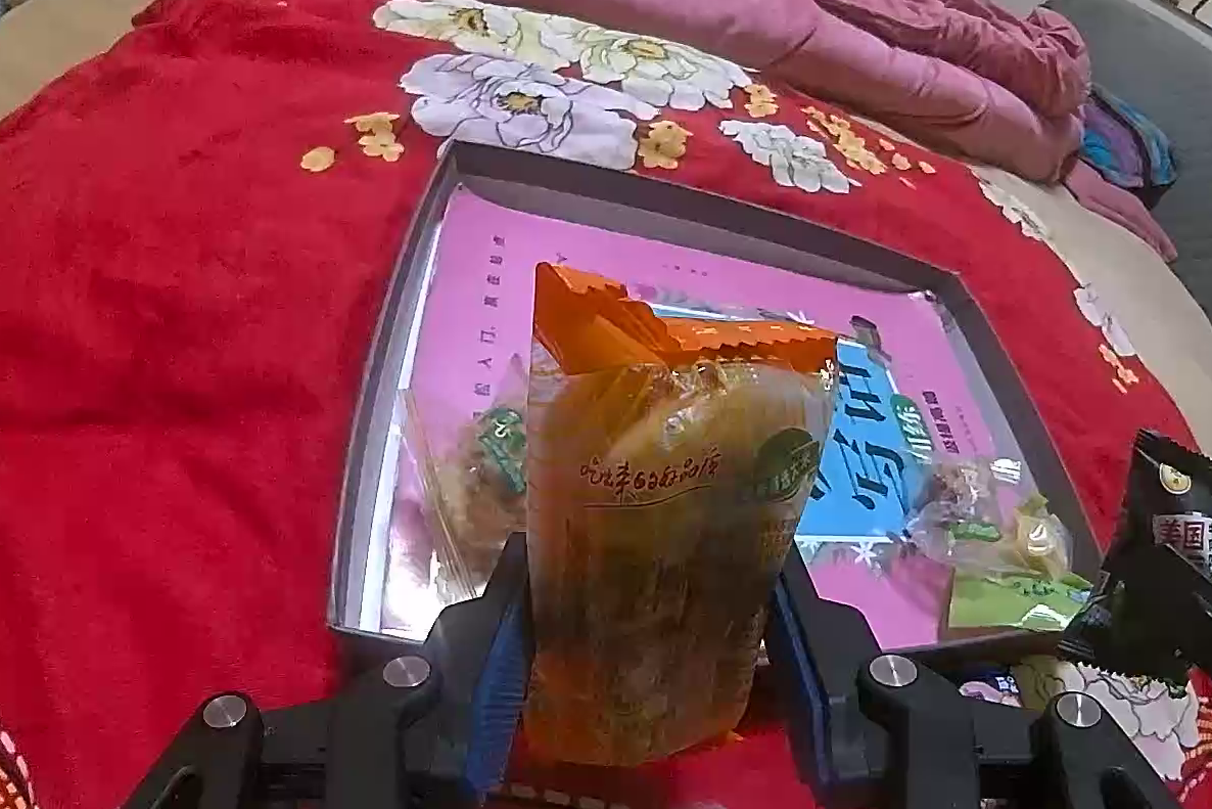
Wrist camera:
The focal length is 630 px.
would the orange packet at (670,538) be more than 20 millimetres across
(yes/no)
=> Yes.
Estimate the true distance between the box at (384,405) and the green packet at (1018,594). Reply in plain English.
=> Straight-line distance, the box at (384,405) to the green packet at (1018,594): 24.2 centimetres.
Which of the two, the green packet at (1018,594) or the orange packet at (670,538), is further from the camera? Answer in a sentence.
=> Of the green packet at (1018,594) and the orange packet at (670,538), the one farther from the camera is the green packet.
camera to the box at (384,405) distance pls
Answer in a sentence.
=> The depth of the box at (384,405) is 19.1 centimetres.
